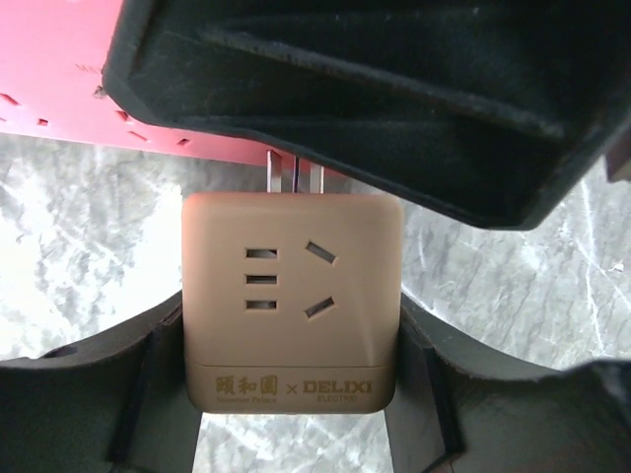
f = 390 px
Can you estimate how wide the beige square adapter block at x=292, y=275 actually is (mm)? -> 52 mm
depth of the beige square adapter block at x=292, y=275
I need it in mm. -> 90 mm
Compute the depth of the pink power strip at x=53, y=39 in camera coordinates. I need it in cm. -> 7.2 cm
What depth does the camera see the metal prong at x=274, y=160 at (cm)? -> 11.8 cm
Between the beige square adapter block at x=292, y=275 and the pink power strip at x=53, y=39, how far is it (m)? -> 0.066 m
